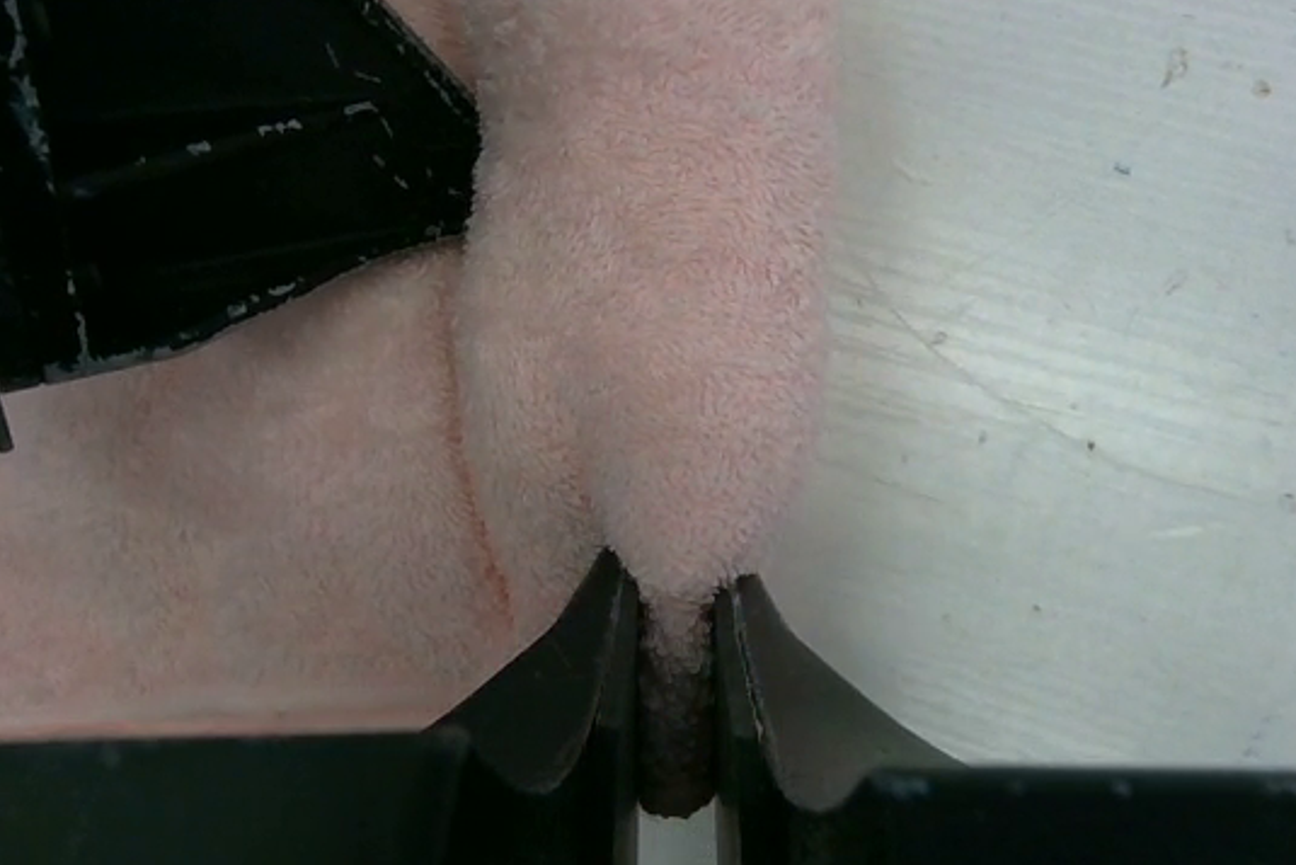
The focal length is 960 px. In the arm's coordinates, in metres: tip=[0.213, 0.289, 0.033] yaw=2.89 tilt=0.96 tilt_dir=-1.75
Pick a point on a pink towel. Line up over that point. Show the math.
Pink towel: pixel (311, 522)
Going straight down, the gripper lands at: (679, 578)
Gap right in the image ≈ -0.063 m
Gap up in the image ≈ 0.009 m
Image right, in the arm's axes = (cos(yaw), sin(yaw)) = (cos(2.89), sin(2.89)) = (-0.969, 0.249)
Image up, in the arm's axes = (-sin(yaw), cos(yaw)) = (-0.249, -0.969)
Move = gap right × image right + gap up × image up = -0.063 × (-0.969, 0.249) + 0.009 × (-0.249, -0.969) = (0.059, -0.024) m
Goal = tip + move = (0.213, 0.289) + (0.059, -0.024) = (0.272, 0.265) m
Length of the move = √(0.059² + (-0.024)²) = 0.064 m
Lined up before the move (within 0.02 m)? 0.064 ≥ 0.02, so no
